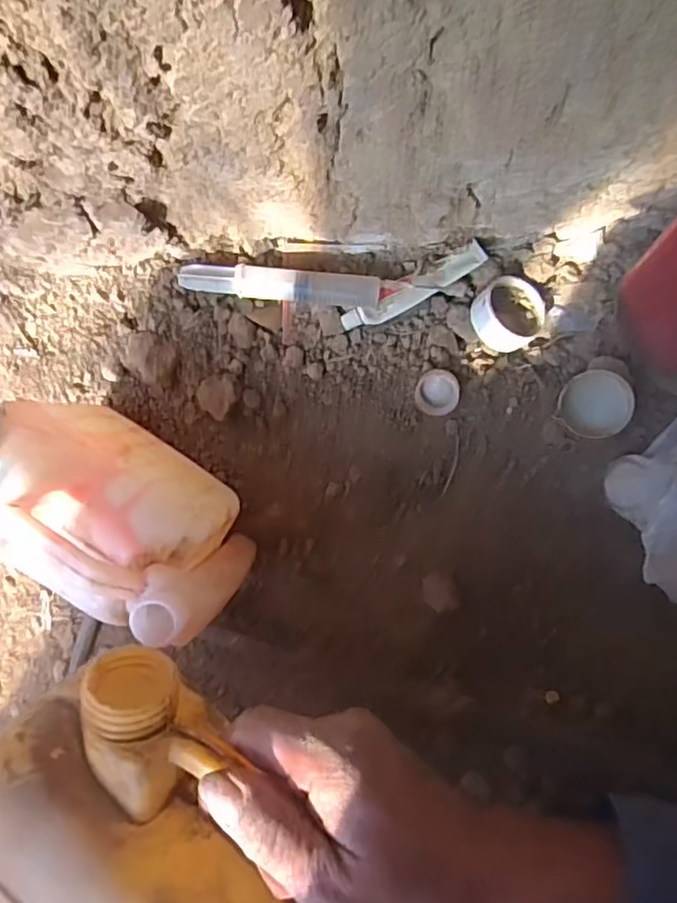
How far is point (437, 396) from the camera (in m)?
0.432
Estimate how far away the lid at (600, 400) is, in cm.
42.3
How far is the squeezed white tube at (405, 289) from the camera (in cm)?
42.7
